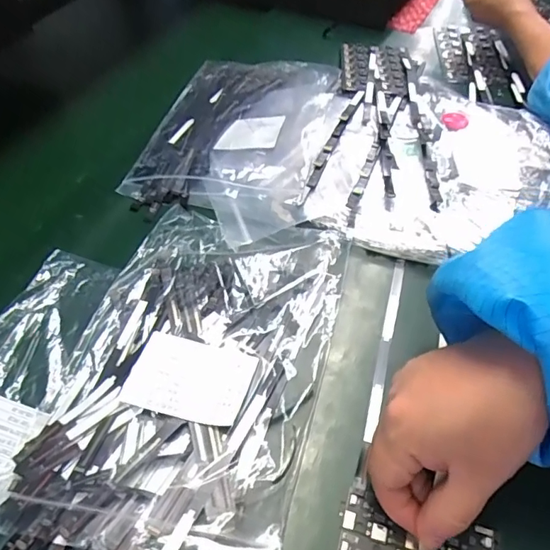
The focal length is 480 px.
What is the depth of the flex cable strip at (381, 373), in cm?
30.6
